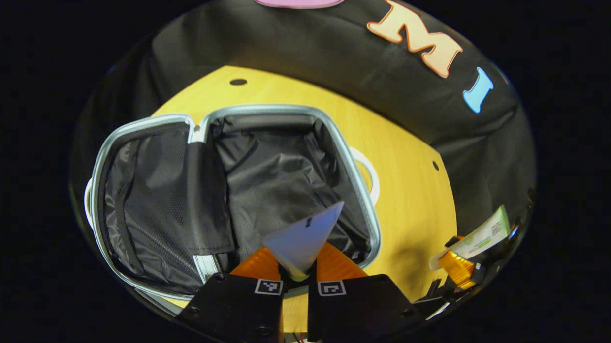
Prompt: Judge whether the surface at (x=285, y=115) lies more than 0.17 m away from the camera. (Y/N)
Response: Y.

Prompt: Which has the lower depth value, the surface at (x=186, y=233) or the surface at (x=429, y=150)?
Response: The surface at (x=186, y=233).

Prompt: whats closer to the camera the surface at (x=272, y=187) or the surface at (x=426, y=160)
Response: The surface at (x=272, y=187).

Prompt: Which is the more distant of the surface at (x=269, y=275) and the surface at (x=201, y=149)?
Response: The surface at (x=201, y=149).

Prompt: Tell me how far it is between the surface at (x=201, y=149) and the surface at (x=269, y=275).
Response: 0.182 m.

